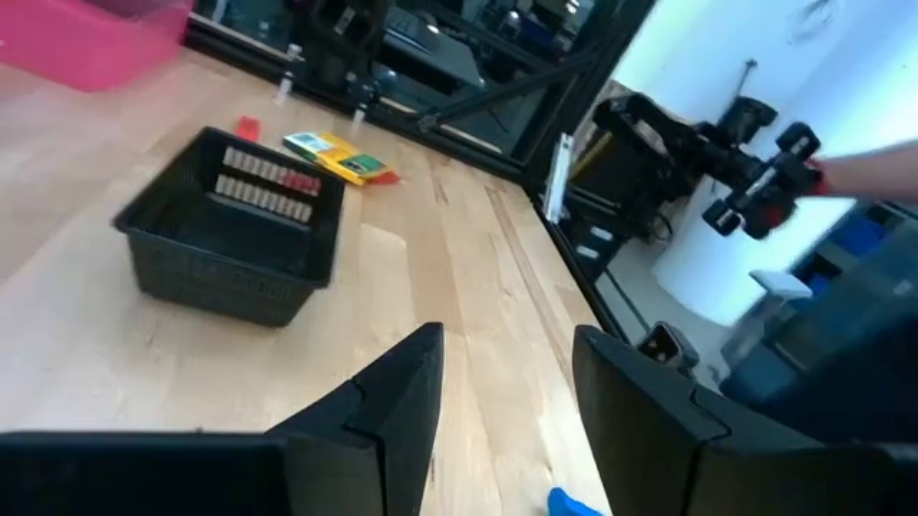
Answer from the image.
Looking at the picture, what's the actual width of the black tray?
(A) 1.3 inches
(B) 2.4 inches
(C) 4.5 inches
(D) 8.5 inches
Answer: C
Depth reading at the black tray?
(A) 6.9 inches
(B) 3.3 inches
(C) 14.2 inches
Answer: C
